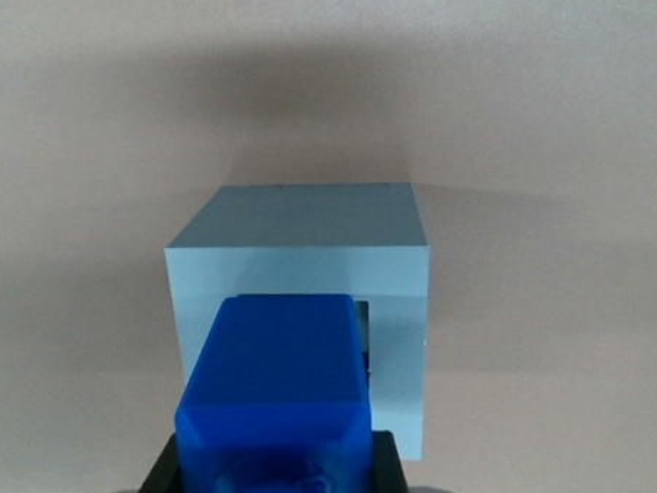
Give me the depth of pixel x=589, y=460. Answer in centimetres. That's 30cm.
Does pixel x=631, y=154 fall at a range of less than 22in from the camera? yes
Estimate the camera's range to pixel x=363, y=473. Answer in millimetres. Depth: 130mm.
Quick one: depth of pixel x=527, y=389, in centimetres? That's 29cm.
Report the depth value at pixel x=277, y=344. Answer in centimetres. Close to 16cm.
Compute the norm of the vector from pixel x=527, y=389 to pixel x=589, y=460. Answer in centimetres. 6cm
